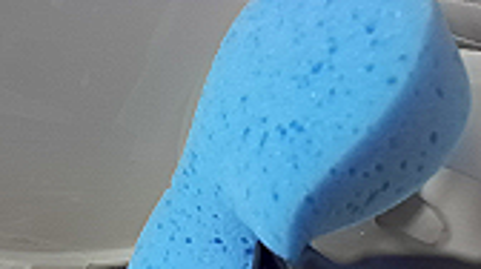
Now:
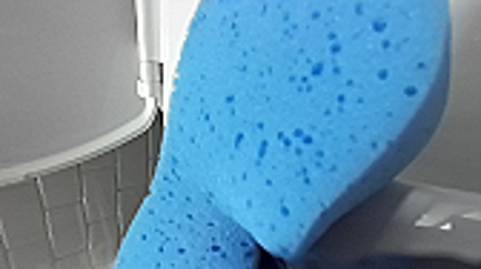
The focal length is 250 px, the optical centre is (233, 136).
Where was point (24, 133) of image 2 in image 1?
[105, 234]
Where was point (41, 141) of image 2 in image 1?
[114, 242]
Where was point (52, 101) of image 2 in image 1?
[138, 214]
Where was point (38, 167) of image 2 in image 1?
[101, 261]
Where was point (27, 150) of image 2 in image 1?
[100, 247]
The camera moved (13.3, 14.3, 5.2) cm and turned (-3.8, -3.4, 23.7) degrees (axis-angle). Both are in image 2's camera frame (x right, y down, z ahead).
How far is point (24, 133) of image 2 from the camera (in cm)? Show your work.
Same point in image 1: (105, 234)
Lens distortion: small
Without the rotation = (105, 234) rotated by (3.8, 3.4, -23.7) degrees = (170, 251)
Parallax in x = 170 - 24 = 146 px
Pixels from centre = 170 - 233 = -63 px
Depth = (focal length * move right - pixels from centre * move ahead) / parallax = (250 * 13.3 - (-63) * 5.2) / 146 = (3325 - (-327.6)) / 146 = 3652.6 / 146 = 25.0 cm
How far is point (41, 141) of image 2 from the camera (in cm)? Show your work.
Same point in image 1: (114, 242)
Lens distortion: small
Without the rotation = (114, 242) rotated by (3.8, 3.4, -23.7) degrees = (181, 255)
Parallax in x = 181 - 41 = 140 px
Pixels from centre = 181 - 233 = -52 px
Depth = (focal length * move right - pixels from centre * move ahead) / parallax = (250 * 13.3 - (-52) * 5.2) / 140 = (3325 - (-270.4)) / 140 = 3595.4 / 140 = 25.7 cm
